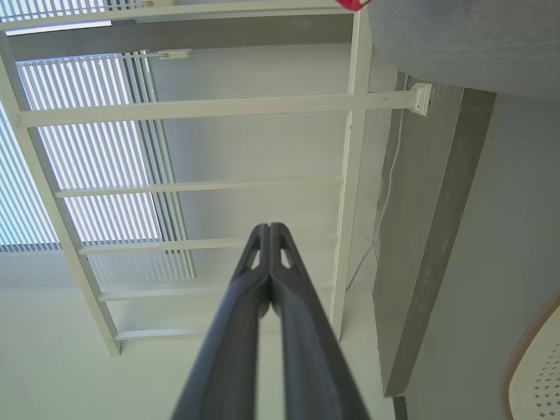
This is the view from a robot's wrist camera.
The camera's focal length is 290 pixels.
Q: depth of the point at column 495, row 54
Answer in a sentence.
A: The point at column 495, row 54 lies at roughly 0.192 m from the camera.
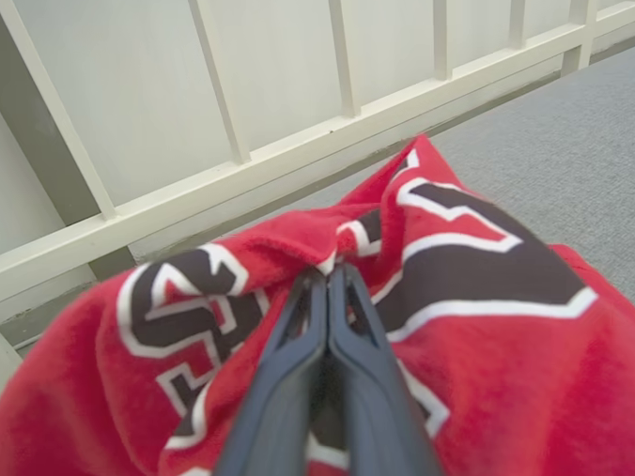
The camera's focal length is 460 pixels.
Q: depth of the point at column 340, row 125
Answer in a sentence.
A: The point at column 340, row 125 lies at roughly 0.654 m from the camera.
